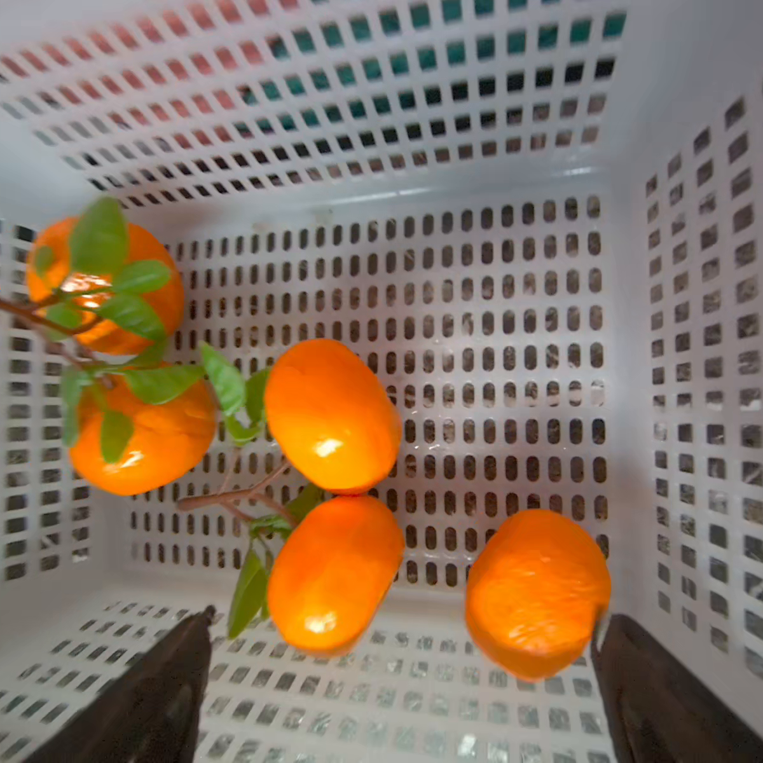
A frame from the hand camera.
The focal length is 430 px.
(1) Sideways distance, fingertips to the white basket at (x=392, y=100), in mm?
Solution: left 5 mm
(2) Determine the axial distance between the fingertips and the white basket at (x=392, y=100). Answer in mm.
Solution: 140 mm
(3) Up or down from the gripper's aim in the wrist cam: how far to the white basket at (x=392, y=100), in mm?
Solution: up 109 mm
